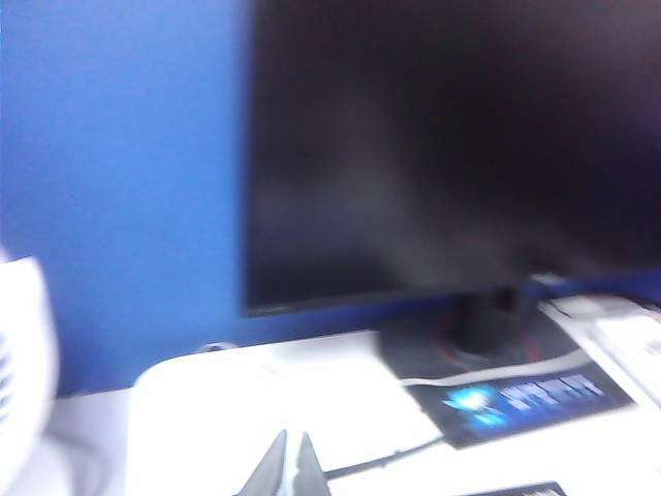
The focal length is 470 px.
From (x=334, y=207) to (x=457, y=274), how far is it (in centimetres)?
15.0

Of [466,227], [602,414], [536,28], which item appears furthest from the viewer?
[602,414]

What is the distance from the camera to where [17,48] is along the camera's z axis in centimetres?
38.4

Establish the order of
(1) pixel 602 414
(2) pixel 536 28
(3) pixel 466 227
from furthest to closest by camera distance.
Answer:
(1) pixel 602 414 > (3) pixel 466 227 > (2) pixel 536 28

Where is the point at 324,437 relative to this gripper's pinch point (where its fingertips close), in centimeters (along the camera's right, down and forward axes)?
(-0.5, 14.5, 36.1)

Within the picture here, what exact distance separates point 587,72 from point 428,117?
14.2 centimetres

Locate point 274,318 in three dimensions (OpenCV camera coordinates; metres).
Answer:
(-0.081, 0.086, 0.582)

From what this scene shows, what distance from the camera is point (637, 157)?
442mm

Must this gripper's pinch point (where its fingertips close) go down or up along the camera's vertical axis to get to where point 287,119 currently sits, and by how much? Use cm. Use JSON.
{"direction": "up", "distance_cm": 12.9}

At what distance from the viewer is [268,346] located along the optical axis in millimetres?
572

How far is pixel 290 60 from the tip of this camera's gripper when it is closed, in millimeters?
272

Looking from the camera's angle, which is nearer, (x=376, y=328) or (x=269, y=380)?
(x=269, y=380)

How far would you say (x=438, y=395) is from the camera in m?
0.509

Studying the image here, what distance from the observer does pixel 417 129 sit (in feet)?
1.186

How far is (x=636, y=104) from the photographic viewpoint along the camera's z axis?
1.352 feet

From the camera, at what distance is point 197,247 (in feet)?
1.673

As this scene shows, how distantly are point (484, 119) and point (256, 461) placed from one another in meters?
0.356

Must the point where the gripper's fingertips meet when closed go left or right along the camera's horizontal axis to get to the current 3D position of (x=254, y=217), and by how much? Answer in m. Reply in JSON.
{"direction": "left", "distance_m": 0.055}

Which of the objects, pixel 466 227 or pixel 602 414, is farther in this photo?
pixel 602 414

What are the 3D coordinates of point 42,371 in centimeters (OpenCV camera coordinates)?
(-19.3, 8.0, 30.7)

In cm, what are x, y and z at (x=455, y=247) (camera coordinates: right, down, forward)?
(10.6, -0.2, 42.8)

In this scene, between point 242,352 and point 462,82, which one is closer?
point 462,82

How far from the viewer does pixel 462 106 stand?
365 mm

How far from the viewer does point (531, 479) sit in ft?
1.412

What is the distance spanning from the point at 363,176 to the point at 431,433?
10.70 inches

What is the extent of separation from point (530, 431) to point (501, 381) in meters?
0.063

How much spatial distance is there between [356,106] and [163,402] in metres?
0.352
